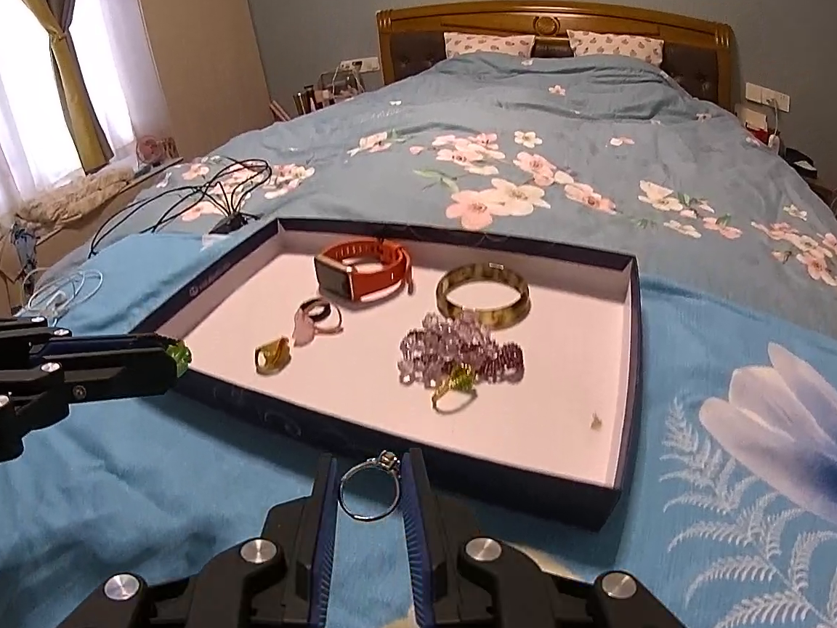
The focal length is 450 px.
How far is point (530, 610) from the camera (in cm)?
6.2
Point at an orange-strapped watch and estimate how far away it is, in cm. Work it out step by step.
Position in the image: (341, 279)
Endpoints: (316, 279), (409, 258)
Apparent span = sqrt((409 - 316)^2 + (279 - 258)^2) = 95 px
Real span: about 6.8 cm
Distance from the camera = focal length * real span / apparent span = 450 * 6.8 / 95 = 32.2 cm
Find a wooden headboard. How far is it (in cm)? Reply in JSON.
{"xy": [539, 19], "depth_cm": 151.2}
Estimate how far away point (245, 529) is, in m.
0.19
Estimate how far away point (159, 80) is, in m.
1.93
